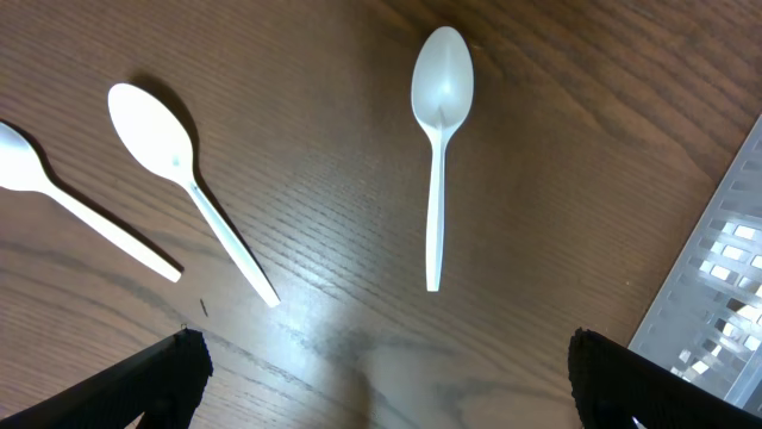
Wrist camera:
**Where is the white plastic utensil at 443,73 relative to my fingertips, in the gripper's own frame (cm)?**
Right: 3.7 cm, then up: 4.6 cm, then forward: 17.6 cm

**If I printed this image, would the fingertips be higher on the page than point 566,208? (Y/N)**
N

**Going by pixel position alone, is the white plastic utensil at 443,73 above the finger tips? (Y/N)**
Y

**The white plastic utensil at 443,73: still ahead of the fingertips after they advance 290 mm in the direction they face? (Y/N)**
N

